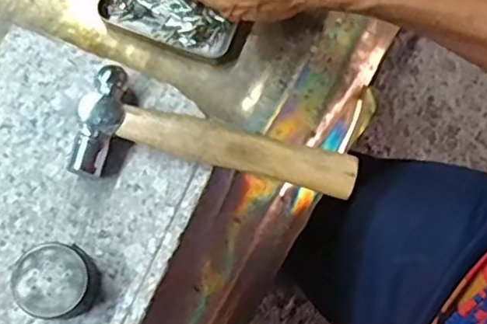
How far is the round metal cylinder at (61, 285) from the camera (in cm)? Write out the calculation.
Endpoints: (9, 281), (101, 281)
Real span ≈ 4.7 cm
Apparent span = 101 − 9 = 92 px
Focal length ≈ 590 px
Depth = focal length × real span / apparent span = 590 × 4.7 / 92 = 30.1 cm
